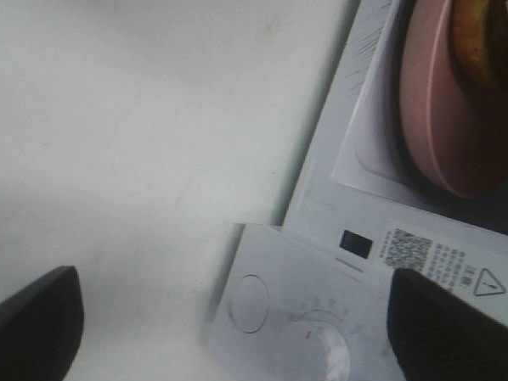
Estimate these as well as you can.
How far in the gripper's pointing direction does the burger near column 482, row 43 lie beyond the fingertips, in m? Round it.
approx. 0.20 metres
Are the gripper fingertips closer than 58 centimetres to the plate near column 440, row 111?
yes
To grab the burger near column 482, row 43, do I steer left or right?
right
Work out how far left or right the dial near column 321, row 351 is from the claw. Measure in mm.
right 43 millimetres
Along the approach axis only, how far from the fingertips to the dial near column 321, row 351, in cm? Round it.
approx. 7 centimetres
